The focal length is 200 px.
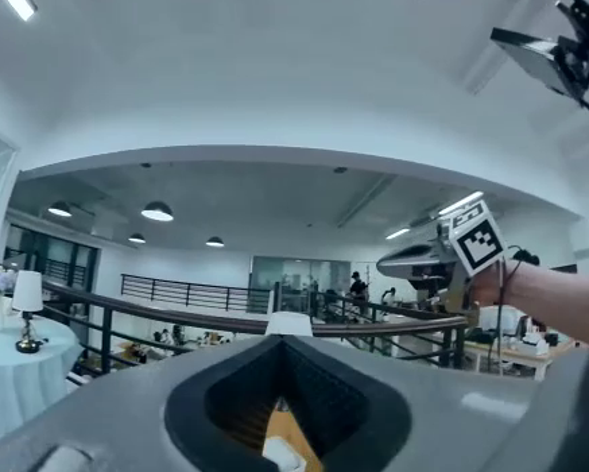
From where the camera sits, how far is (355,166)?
5.097 feet

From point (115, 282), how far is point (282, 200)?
20.844 ft

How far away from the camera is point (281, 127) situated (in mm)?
1438

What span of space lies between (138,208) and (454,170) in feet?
23.727

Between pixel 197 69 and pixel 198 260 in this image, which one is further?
pixel 198 260

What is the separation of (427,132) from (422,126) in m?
0.082

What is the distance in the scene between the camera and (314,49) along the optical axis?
1721mm

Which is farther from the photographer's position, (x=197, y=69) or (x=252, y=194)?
(x=252, y=194)

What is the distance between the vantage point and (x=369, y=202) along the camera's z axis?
497.5 centimetres

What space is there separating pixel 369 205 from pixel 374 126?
384.4 centimetres

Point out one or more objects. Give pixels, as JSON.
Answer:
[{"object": "container", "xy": [281, 465]}]

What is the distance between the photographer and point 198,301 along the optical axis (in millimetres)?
6255

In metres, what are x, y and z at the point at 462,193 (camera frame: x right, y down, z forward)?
(4.097, -1.028, 4.149)

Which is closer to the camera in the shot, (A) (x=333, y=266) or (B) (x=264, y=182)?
(B) (x=264, y=182)

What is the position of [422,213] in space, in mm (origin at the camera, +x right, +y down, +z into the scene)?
(3593, -623, 5222)

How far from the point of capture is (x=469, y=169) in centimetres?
148.0

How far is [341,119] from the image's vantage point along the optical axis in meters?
1.502

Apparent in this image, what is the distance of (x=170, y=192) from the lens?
15.254ft
